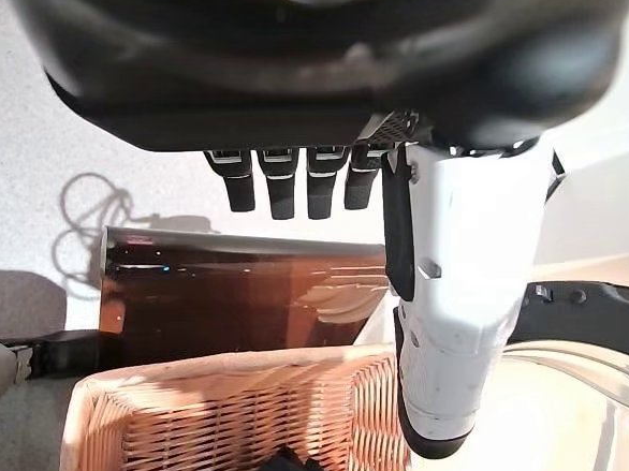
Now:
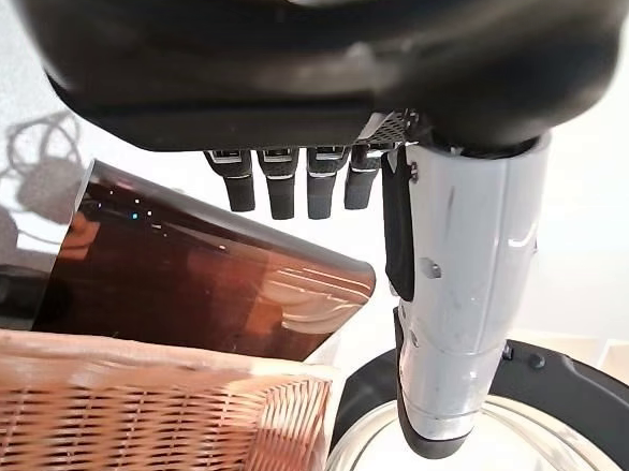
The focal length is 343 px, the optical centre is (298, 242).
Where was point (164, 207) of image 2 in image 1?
[184, 251]
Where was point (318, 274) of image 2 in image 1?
[341, 269]
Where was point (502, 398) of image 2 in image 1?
[551, 341]
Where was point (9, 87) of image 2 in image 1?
[17, 171]
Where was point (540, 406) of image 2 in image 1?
[594, 341]
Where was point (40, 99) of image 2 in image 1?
[47, 174]
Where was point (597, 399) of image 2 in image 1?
out of view
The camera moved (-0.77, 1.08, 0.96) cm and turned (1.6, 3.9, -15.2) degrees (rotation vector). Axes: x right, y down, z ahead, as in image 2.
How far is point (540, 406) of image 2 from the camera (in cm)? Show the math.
Match in image 1: (594, 341)
Lens distortion: small
With the camera's turn undone = (594, 341) rotated by (-1.6, -3.9, 15.2) degrees = (523, 415)
Shift in x = 523 − 540 = -17 px
Pixels from centre = 523 − 298 = 225 px
Depth = (focal length × move right − pixels from centre × move ahead) / shift = (343 × (-0.77) − 225 × 0.96) / (-17) = (-264.11 − 216) / (-17) = -480.11 / (-17) = 28.2 cm
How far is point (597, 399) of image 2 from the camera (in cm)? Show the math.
Match in image 1: out of view, so can't triangulate
Estimated depth ≈ 25.2 cm
